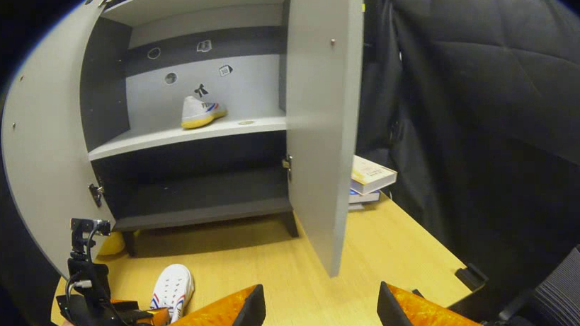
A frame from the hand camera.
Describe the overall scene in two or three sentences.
A small cabinet with its doors wide open stands on a light wooden surface, with a pair of white shoes split between the cabinet and the surface. Books lie to the right of the cabinet, and dark fabric hangs behind them. Orange and black gripper parts show along the bottom edge.
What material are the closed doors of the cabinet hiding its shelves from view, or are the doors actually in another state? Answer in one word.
Open
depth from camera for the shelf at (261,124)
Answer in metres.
0.445 metres
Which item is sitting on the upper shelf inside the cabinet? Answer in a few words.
A white shoe with a yellowish sole
